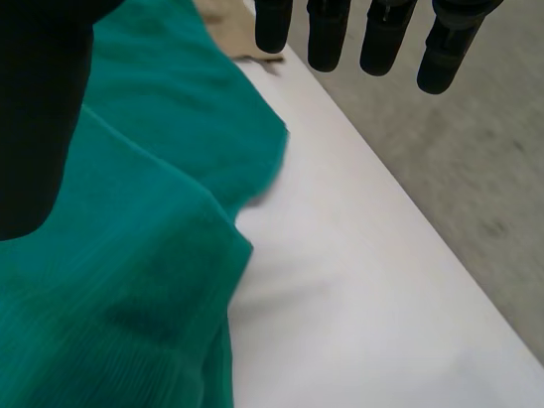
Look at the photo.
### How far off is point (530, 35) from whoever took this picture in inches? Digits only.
21.5

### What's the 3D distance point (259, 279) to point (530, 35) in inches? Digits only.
20.5

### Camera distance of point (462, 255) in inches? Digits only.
24.6

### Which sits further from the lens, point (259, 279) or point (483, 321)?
point (483, 321)

